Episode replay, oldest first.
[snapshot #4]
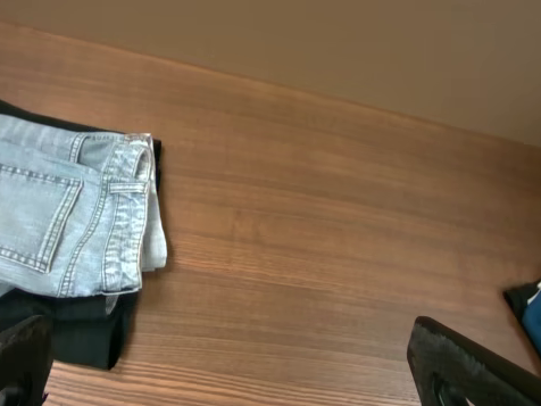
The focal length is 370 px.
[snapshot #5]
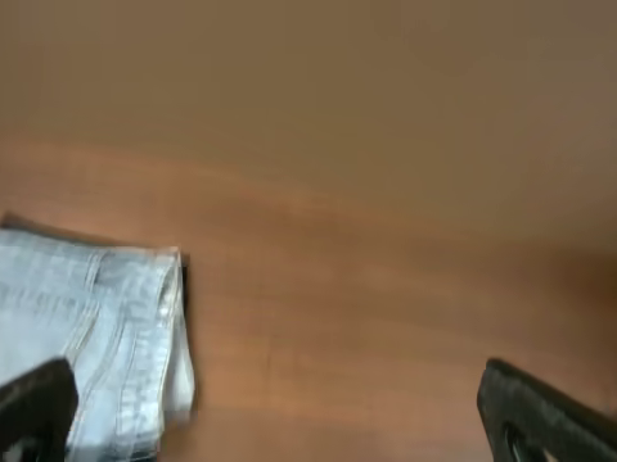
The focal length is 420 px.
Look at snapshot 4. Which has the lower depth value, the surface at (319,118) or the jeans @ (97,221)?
jeans @ (97,221)
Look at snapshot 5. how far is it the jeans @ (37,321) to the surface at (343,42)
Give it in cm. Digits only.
48
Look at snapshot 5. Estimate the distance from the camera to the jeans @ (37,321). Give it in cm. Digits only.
41
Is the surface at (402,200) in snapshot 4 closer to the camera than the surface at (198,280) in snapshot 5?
No
